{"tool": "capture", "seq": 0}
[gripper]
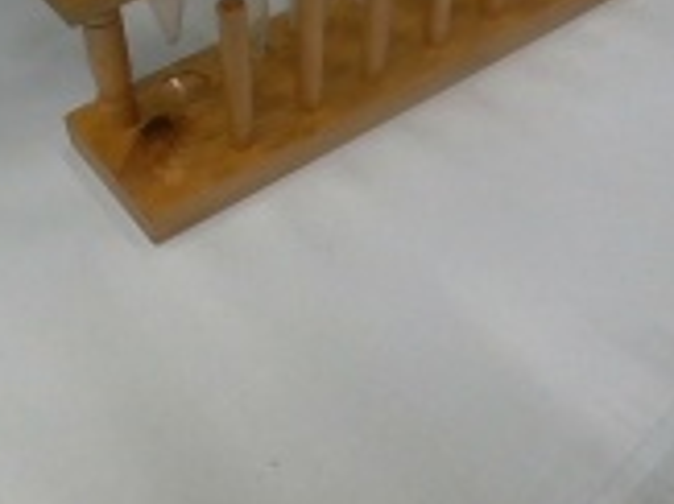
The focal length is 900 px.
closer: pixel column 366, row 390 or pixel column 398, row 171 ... pixel column 366, row 390
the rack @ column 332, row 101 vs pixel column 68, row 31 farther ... pixel column 68, row 31
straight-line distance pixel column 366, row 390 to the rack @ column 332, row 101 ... 11 cm
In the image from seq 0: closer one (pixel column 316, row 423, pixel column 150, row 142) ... pixel column 316, row 423
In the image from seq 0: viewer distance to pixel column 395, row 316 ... 29 cm
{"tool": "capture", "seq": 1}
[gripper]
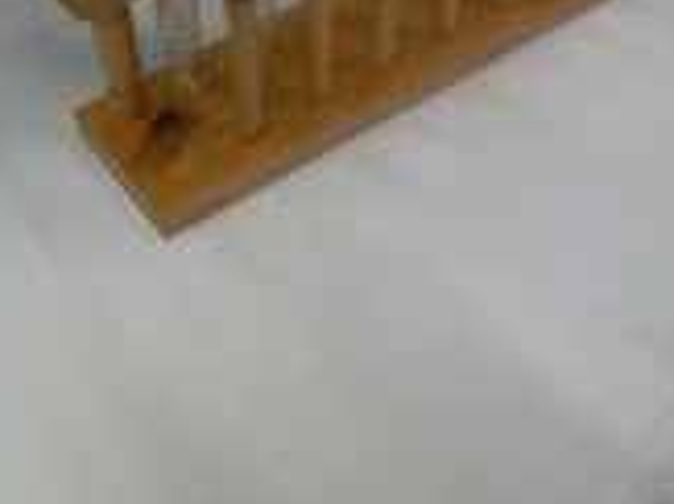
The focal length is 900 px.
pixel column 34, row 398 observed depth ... 27 cm
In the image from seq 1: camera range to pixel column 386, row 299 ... 29 cm
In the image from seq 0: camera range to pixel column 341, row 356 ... 28 cm
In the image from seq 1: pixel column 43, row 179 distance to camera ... 33 cm
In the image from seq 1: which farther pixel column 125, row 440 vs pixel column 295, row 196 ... pixel column 295, row 196
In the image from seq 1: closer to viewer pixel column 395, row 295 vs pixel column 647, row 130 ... pixel column 395, row 295
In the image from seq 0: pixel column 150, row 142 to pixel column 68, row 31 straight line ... 11 cm
